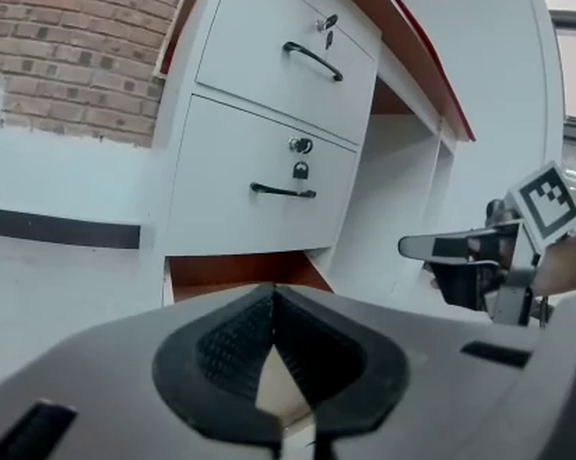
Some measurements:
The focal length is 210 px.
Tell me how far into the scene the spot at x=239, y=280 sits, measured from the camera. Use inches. I'd estimate 17.6 in.
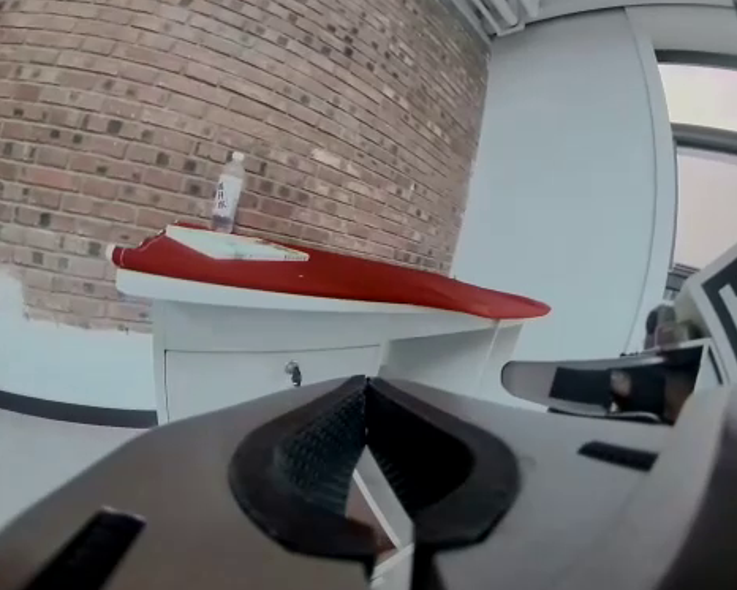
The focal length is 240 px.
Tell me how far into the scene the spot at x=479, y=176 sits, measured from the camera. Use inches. I'd estimate 52.1 in.
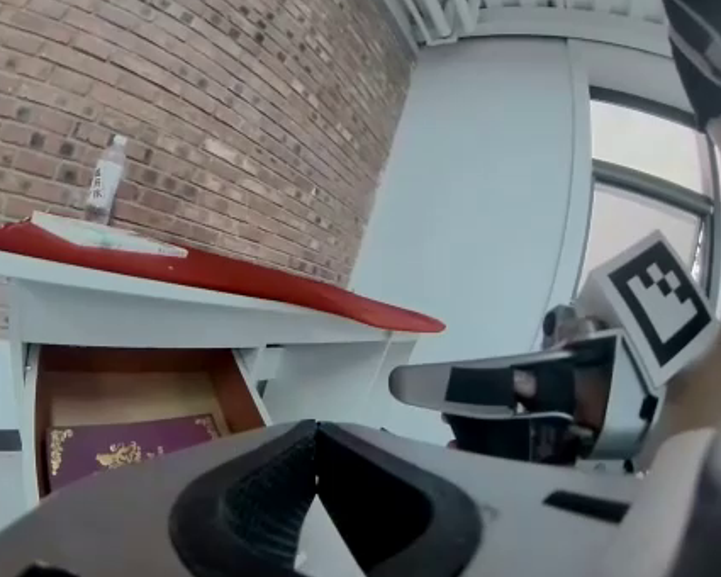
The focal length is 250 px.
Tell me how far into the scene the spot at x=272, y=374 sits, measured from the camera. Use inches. I'd estimate 39.4 in.
